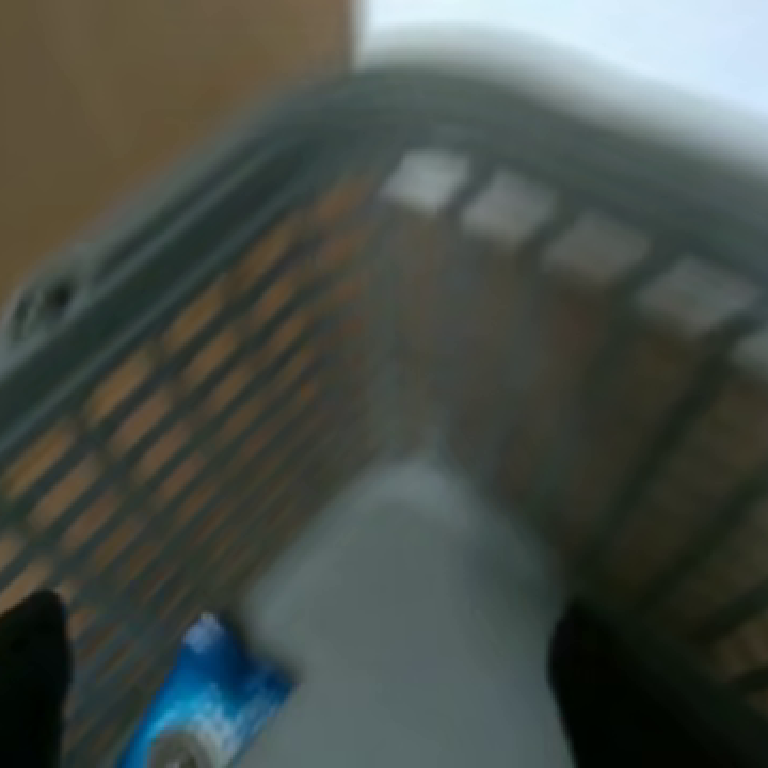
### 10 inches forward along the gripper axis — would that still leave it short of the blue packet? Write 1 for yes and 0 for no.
0

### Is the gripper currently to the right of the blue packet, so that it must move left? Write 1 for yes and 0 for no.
1

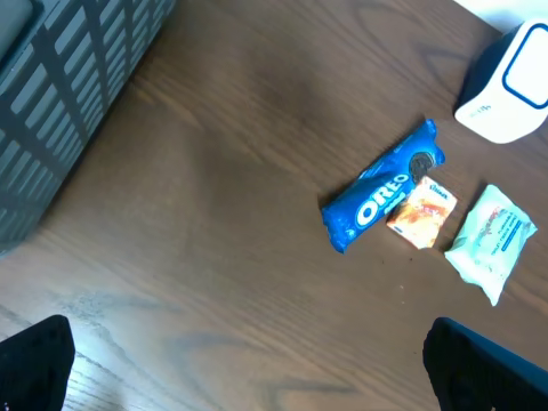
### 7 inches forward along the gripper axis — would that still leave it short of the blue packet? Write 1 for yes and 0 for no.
1

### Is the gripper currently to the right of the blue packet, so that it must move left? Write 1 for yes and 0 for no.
0

